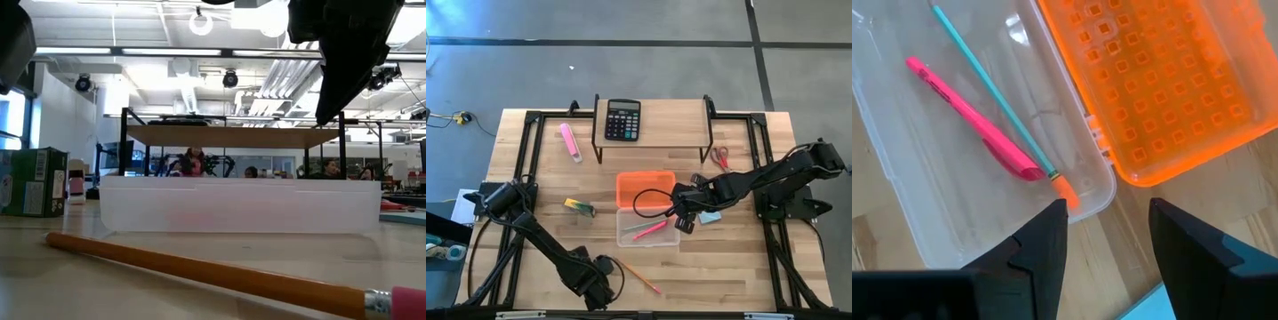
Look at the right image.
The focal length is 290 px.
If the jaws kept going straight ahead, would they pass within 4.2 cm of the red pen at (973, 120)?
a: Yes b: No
b

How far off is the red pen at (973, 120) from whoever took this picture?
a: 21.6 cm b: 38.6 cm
a

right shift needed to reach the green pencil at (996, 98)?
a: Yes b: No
b

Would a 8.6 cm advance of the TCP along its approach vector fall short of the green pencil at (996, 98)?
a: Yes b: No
a

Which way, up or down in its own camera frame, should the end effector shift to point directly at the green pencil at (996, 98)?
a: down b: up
b

